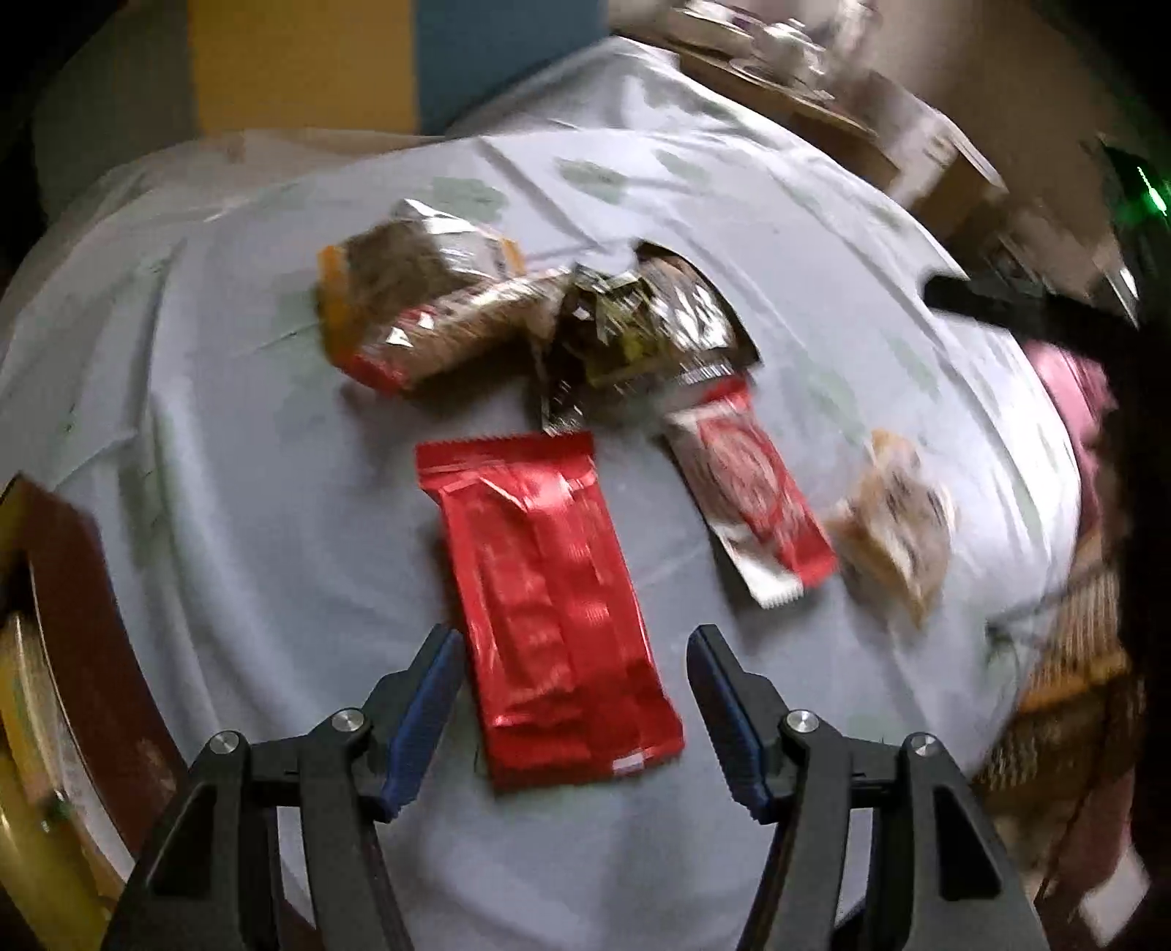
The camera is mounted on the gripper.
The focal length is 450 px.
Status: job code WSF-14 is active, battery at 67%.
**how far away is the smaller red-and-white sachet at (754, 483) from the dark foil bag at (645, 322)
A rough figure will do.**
The segment joining the dark foil bag at (645, 322) and the smaller red-and-white sachet at (754, 483) has a length of 7 centimetres.

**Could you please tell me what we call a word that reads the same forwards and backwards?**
A palindrome

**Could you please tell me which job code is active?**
The active job code is WSF-14.

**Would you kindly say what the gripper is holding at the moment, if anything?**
The gripper isn't holding anything at the moment.

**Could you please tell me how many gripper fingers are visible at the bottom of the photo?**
Two fingers

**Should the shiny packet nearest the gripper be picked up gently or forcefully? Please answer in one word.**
Gently

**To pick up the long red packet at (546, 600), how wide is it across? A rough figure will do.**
The breadth of the long red packet at (546, 600) is about 5 centimetres.

